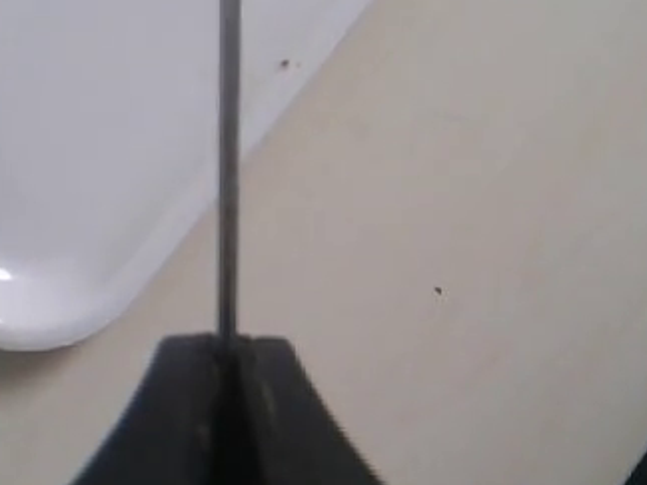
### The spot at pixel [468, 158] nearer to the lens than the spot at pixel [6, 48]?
no

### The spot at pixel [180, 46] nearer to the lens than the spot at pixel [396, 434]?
yes

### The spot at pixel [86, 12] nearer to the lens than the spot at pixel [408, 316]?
yes

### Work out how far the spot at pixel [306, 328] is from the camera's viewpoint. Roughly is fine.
The depth is 27 centimeters.

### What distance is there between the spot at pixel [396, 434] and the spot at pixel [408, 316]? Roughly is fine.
Somewhere around 3 centimeters.

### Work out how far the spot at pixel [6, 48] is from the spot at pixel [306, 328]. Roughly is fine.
Estimated: 11 centimeters.

